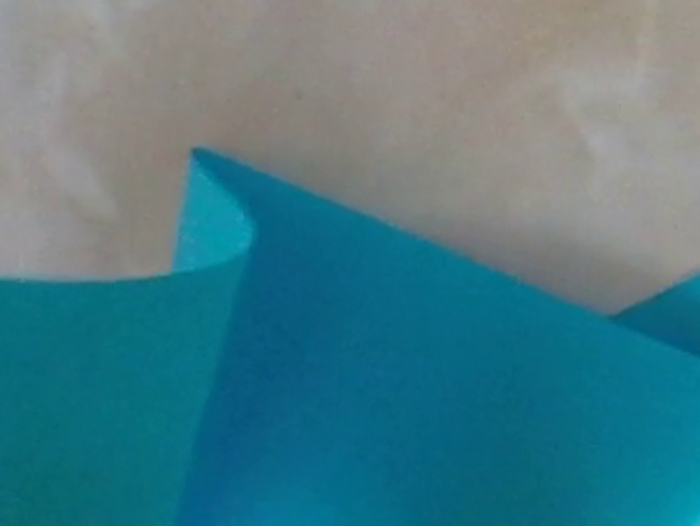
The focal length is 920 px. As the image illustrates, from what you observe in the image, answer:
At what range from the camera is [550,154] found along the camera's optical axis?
91 millimetres

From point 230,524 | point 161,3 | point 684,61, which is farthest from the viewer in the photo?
point 161,3

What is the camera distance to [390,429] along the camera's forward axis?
0.305ft

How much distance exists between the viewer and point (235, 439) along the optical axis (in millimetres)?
100

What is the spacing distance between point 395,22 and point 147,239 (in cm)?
5.3

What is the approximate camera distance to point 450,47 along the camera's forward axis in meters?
0.096

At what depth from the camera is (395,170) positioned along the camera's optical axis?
103 millimetres

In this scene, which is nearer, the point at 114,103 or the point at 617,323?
the point at 617,323

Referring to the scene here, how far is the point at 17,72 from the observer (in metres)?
0.149

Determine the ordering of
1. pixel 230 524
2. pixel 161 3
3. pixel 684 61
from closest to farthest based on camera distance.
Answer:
1. pixel 684 61
2. pixel 230 524
3. pixel 161 3

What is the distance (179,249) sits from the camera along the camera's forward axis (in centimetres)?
12.8

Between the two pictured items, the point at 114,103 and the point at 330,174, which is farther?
the point at 114,103

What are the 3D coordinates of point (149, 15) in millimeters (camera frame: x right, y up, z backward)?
(-26, 32, -126)

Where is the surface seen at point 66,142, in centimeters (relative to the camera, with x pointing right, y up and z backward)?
(-4.3, 1.8, -14.3)

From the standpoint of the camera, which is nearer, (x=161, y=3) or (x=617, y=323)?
(x=617, y=323)

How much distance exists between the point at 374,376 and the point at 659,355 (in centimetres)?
2.8

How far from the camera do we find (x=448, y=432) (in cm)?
9.0

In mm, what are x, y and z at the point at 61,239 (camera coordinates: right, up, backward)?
(-45, 3, -149)

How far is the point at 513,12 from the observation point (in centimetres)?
9.1

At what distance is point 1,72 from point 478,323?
0.324ft

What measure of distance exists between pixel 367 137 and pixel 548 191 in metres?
0.024
